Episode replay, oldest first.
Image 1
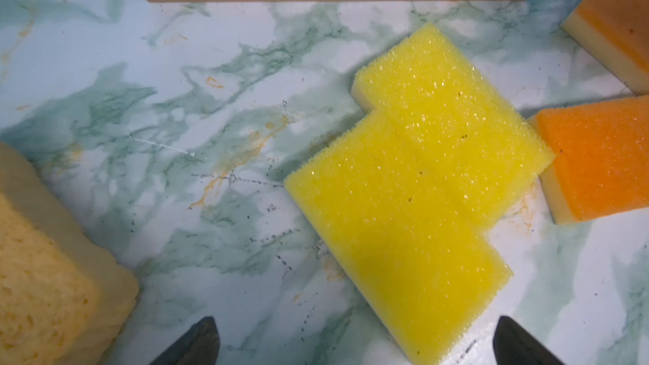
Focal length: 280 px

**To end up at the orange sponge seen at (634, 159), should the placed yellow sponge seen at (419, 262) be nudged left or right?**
right

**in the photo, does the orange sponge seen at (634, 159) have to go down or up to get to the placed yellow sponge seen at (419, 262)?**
down

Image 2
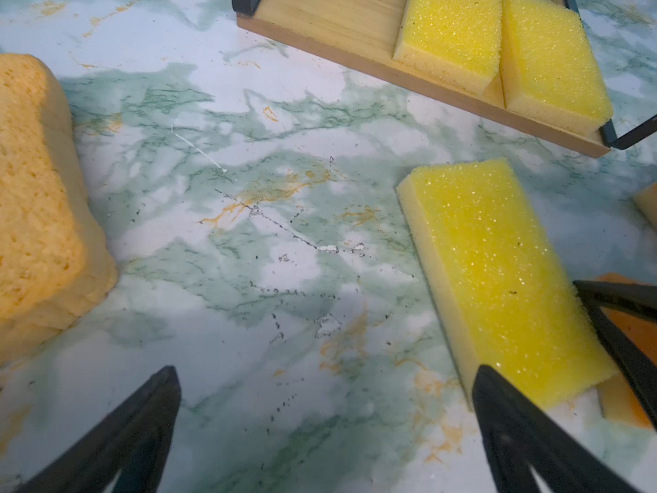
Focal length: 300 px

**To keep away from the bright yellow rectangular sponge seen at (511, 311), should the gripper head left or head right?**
left

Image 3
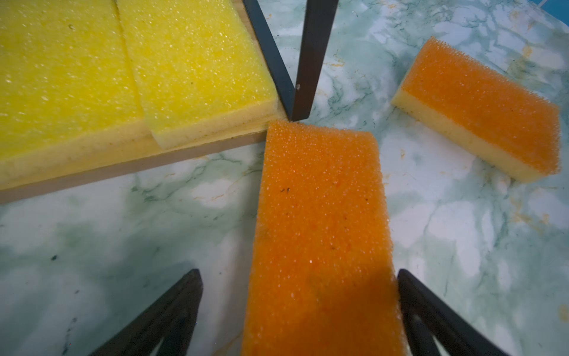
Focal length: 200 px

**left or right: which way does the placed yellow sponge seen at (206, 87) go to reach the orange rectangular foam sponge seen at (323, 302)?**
right

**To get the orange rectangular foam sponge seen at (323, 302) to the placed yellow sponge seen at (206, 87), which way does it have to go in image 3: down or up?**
up

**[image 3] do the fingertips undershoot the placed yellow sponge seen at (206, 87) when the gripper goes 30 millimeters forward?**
yes

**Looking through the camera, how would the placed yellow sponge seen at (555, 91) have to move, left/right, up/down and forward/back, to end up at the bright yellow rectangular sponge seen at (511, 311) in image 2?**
left: 69 millimeters, down: 120 millimeters and back: 64 millimeters

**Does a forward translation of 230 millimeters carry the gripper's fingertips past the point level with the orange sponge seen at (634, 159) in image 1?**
yes

